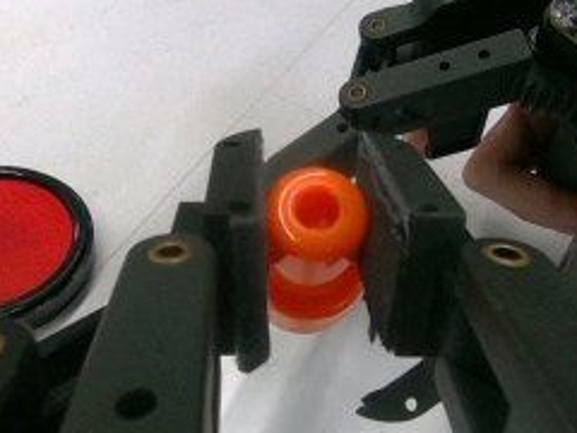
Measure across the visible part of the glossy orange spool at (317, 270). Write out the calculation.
Physical size ≈ 3.5 cm
Edge pixels: (317, 169), (317, 330)
Size in pixels = 330 - 169 = 161 px
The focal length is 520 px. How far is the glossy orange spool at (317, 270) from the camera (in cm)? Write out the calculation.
Distance from the camera = focal length × physical size / size in pixels = 520 × 3.5 / 161 = 11.3 cm
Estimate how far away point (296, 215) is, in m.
0.10
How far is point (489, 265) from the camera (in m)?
0.07
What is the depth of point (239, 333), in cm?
8.9
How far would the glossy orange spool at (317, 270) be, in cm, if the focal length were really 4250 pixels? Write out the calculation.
Distance from the camera = focal length × physical size / size in pixels = 4250 × 3.5 / 161 = 92.4 cm
